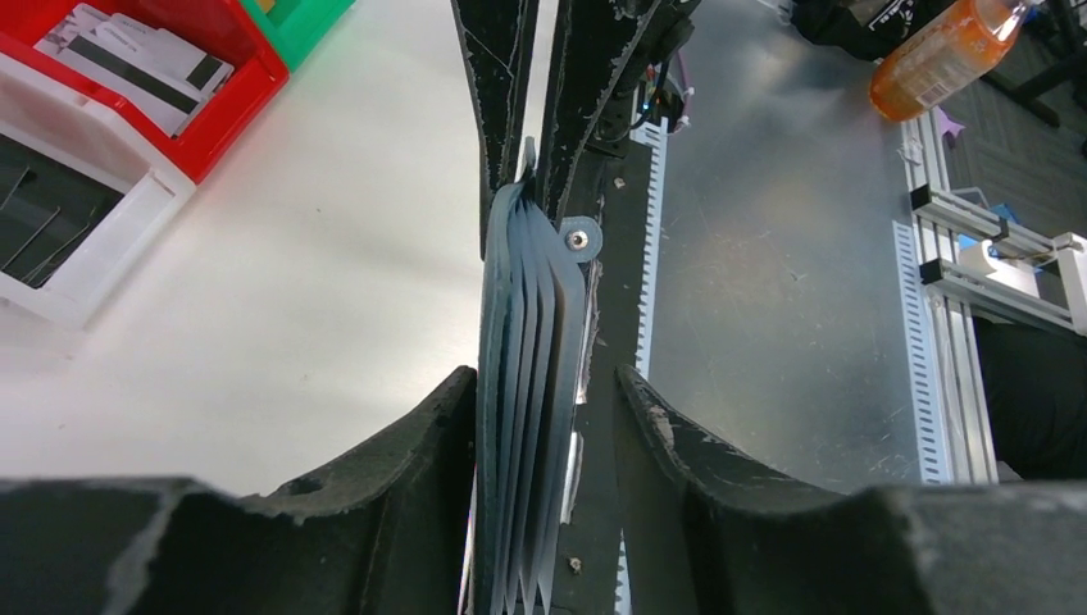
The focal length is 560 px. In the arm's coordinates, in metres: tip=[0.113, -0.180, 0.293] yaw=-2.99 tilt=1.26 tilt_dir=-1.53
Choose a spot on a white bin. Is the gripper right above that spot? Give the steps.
White bin: at (54, 121)
Where the gripper would land: (421, 468)
Error right in the image ≈ -0.250 m
Error up in the image ≈ 0.201 m
Image right, in the arm's axes = (cos(yaw), sin(yaw)) = (cos(-2.99), sin(-2.99)) = (-0.989, -0.151)
Image up, in the arm's axes = (-sin(yaw), cos(yaw)) = (0.151, -0.989)
Move = error right × image right + error up × image up = -0.250 × (-0.989, -0.151) + 0.201 × (0.151, -0.989) = (0.278, -0.161) m
Target = tip + move = (0.113, -0.180) + (0.278, -0.161) = (0.391, -0.341) m
Distance to move = √(0.278² + (-0.161)²) = 0.321 m
Lined up (within 0.02 m)? 0.321 ≥ 0.02, so no
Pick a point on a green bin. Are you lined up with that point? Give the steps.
Green bin: at (296, 24)
Where the gripper would land: (421, 468)
Error right in the image ≈ -0.128 m
Error up in the image ≈ 0.332 m
Image right, in the arm's axes = (cos(yaw), sin(yaw)) = (cos(-2.99), sin(-2.99)) = (-0.989, -0.151)
Image up, in the arm's axes = (-sin(yaw), cos(yaw)) = (0.151, -0.989)
Move = error right × image right + error up × image up = -0.128 × (-0.989, -0.151) + 0.332 × (0.151, -0.989) = (0.177, -0.309) m
Target = tip + move = (0.113, -0.180) + (0.177, -0.309) = (0.290, -0.489) m
Distance to move = √(0.177² + (-0.309)²) = 0.356 m
Lined up (within 0.02 m)? 0.356 ≥ 0.02, so no
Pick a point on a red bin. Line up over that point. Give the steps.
Red bin: at (213, 24)
Where the gripper would land: (421, 468)
Error right in the image ≈ -0.180 m
Error up in the image ≈ 0.305 m
Image right, in the arm's axes = (cos(yaw), sin(yaw)) = (cos(-2.99), sin(-2.99)) = (-0.989, -0.151)
Image up, in the arm's axes = (-sin(yaw), cos(yaw)) = (0.151, -0.989)
Move = error right × image right + error up × image up = -0.180 × (-0.989, -0.151) + 0.305 × (0.151, -0.989) = (0.224, -0.274) m
Target = tip + move = (0.113, -0.180) + (0.224, -0.274) = (0.337, -0.454) m
Distance to move = √(0.224² + (-0.274)²) = 0.354 m
Lined up to begin with (within 0.02 m)? 0.354 ≥ 0.02, so no
